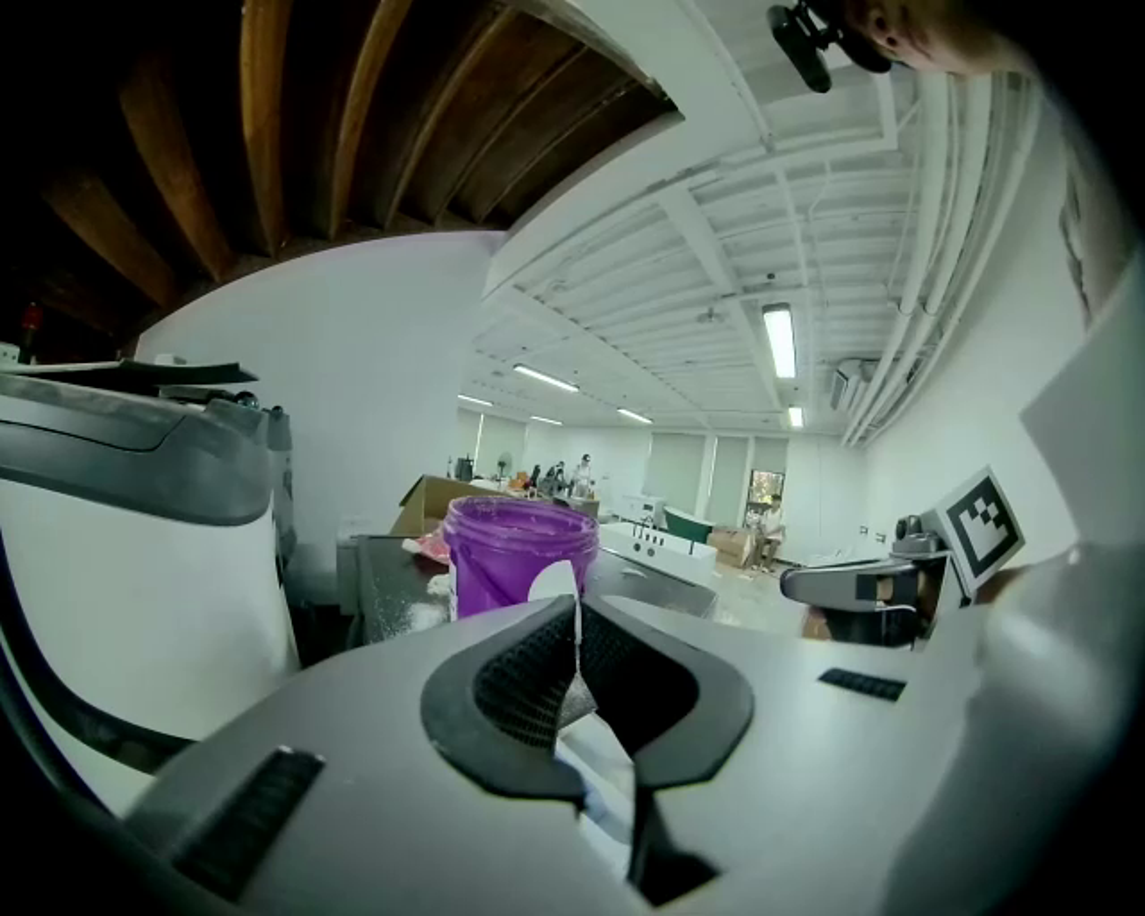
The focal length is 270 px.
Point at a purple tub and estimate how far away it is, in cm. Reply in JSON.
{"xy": [503, 539], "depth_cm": 21.3}
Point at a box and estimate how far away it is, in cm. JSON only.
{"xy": [426, 501], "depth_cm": 94.7}
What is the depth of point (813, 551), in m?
3.570
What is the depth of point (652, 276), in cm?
186.3
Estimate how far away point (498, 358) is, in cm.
391.1
